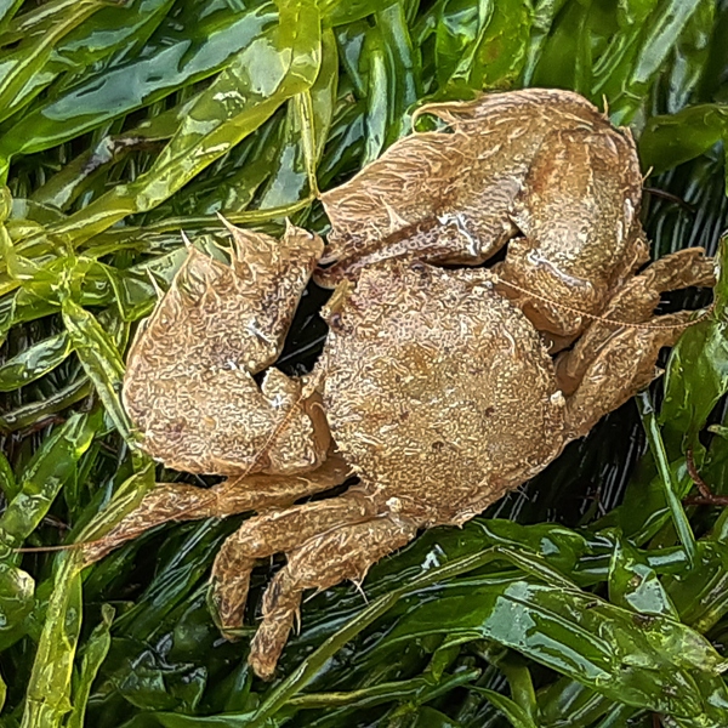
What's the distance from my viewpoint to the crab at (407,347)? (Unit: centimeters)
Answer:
It's about 6.3 cm away.
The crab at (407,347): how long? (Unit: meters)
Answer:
It's 0.031 m long.
